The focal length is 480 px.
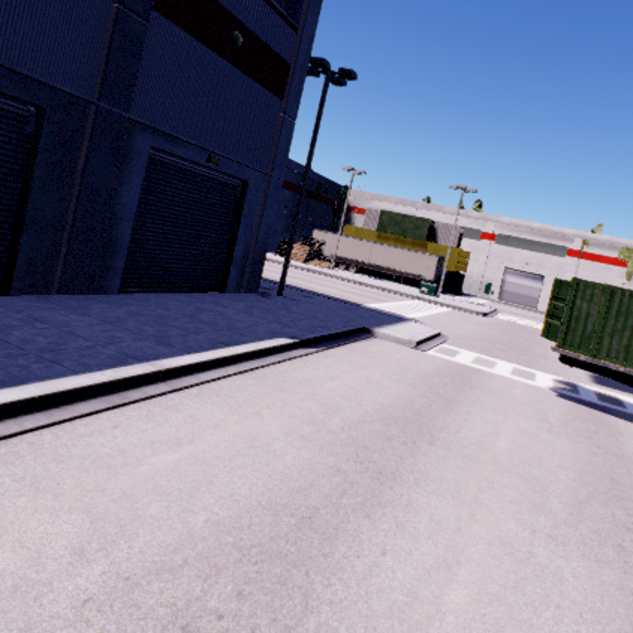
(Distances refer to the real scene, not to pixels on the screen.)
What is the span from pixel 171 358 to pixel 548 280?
58890 millimetres

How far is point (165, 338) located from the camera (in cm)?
1087

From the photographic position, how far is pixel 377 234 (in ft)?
188

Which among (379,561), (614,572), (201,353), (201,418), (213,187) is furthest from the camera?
(213,187)

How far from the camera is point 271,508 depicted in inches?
231

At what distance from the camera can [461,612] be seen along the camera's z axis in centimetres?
474

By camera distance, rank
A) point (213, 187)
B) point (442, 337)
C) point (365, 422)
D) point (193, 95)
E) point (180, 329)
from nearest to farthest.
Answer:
point (365, 422), point (180, 329), point (193, 95), point (213, 187), point (442, 337)

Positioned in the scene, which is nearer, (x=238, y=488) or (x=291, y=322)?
(x=238, y=488)

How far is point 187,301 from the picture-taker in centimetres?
1556

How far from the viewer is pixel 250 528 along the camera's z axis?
5.43 m

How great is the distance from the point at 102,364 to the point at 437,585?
6.25 m

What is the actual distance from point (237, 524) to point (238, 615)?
1204 mm

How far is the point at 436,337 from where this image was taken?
792 inches

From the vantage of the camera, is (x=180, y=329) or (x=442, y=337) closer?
(x=180, y=329)

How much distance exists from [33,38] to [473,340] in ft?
63.4

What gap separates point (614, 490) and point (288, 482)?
19.2ft

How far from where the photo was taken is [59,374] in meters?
7.79

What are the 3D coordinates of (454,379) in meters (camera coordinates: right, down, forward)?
(4.02, 1.77, 13.80)

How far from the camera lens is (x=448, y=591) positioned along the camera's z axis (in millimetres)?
4992

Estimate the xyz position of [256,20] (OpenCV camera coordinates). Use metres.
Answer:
(-2.10, -10.45, 16.04)

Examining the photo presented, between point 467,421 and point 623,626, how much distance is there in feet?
17.9

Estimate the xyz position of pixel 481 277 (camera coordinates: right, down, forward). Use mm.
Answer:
(22145, -5325, 61985)

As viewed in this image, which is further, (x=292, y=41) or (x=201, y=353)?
(x=292, y=41)
